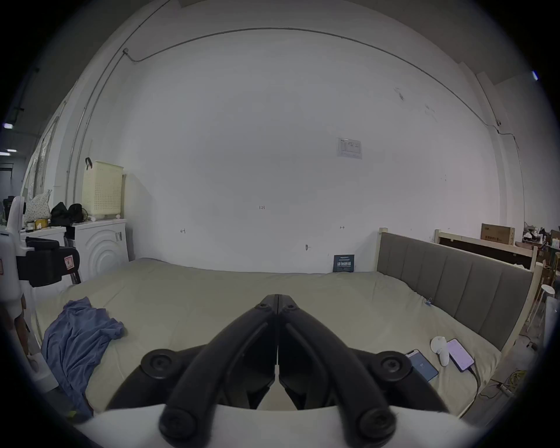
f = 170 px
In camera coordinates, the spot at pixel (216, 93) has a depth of 108.6 cm.
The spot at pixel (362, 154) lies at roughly 117.2 cm from the camera.
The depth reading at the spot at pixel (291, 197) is 118.3 cm.
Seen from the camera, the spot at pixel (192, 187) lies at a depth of 115.3 cm.
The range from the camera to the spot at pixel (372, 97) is 112.6 cm.
